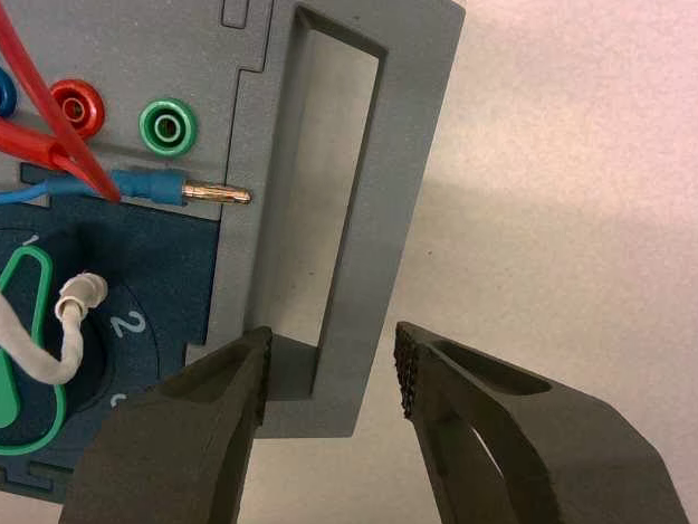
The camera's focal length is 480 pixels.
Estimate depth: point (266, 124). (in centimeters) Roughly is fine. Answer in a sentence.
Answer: The distance between the lens and point (266, 124) is 11 centimeters.
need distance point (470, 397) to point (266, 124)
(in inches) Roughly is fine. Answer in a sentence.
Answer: The direct distance between point (470, 397) and point (266, 124) works out to 3 inches.
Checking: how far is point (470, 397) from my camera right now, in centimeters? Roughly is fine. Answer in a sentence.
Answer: The depth of point (470, 397) is 9 centimeters.
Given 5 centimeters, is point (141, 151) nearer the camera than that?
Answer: nope
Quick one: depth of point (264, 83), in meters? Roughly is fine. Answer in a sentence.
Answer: From the lens, point (264, 83) is about 0.11 meters away.
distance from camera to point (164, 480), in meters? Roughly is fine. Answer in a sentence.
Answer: The estimated depth of point (164, 480) from the camera is 0.07 meters.
